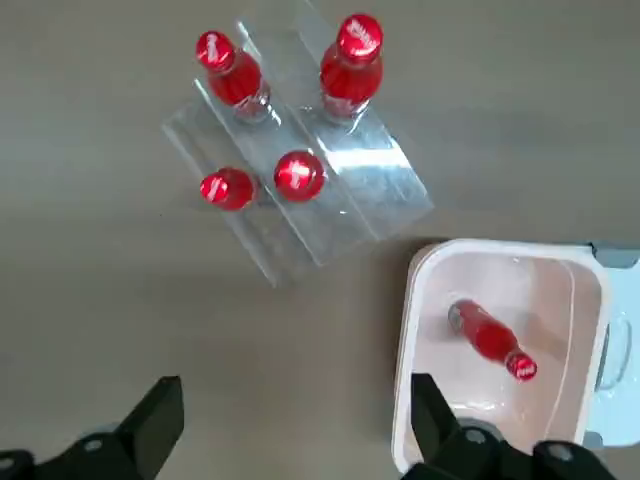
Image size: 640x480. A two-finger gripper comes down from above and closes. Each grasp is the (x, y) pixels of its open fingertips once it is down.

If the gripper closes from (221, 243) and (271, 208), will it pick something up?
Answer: No

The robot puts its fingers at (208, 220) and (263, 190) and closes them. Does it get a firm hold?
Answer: No

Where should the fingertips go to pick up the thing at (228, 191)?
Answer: [[226, 163], [230, 214]]

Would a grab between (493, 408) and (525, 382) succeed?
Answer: No

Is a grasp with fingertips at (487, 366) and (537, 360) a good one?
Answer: Yes

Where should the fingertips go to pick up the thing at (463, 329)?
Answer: [[494, 370], [525, 341]]

